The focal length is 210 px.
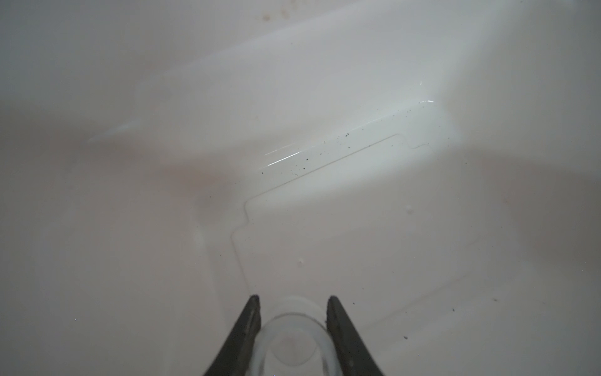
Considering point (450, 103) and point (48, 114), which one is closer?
point (48, 114)

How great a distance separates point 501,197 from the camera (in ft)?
0.65

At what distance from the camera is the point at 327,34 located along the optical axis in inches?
4.13

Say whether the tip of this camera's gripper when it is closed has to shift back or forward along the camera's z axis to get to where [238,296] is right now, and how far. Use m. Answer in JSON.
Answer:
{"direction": "forward", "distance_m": 0.089}

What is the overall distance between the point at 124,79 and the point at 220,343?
183 millimetres

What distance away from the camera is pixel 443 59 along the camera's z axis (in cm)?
16.8

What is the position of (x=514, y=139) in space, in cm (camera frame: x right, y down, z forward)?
(18.1, -3.7, 17.1)

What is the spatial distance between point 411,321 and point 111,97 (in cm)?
24.6

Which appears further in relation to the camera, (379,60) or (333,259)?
(333,259)

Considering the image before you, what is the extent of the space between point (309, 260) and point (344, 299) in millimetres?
43

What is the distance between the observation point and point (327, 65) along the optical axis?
0.402ft

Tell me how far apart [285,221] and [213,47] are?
0.457ft

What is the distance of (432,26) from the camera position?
0.13m

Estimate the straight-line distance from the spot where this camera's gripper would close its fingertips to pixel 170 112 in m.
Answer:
0.11

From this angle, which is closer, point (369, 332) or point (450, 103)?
point (369, 332)

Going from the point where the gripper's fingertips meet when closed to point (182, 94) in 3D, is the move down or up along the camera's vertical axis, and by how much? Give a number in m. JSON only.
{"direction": "up", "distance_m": 0.093}

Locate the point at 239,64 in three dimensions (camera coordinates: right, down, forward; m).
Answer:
(-0.025, -0.054, 0.099)

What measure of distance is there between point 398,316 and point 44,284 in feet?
0.73

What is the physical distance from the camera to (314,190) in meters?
0.20

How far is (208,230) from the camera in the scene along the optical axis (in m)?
0.19

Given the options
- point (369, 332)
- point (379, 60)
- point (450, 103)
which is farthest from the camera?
point (450, 103)

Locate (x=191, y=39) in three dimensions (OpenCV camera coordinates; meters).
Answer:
(-0.040, -0.054, 0.082)

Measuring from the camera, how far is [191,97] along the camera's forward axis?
104 mm

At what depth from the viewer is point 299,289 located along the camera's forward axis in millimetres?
185

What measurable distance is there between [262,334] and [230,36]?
111 millimetres

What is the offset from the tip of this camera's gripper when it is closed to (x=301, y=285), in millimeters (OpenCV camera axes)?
(9, 30, 91)

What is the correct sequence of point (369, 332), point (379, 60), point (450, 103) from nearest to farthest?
point (379, 60), point (369, 332), point (450, 103)
